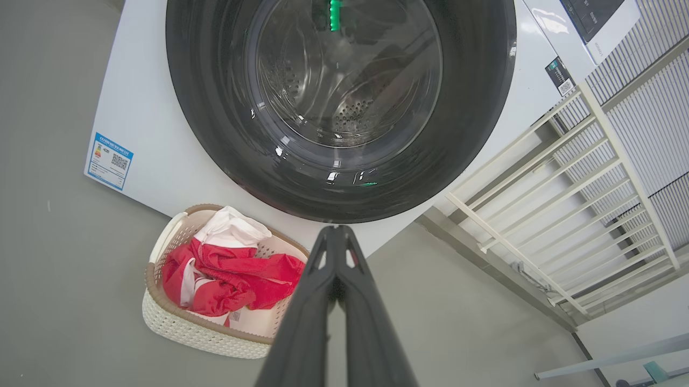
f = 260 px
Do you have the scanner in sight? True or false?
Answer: False.
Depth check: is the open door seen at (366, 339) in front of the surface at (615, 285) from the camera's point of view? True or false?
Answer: This photo doesn't show any open door.
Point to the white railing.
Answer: (564, 214)
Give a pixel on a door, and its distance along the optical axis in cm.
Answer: (345, 97), 46 centimeters
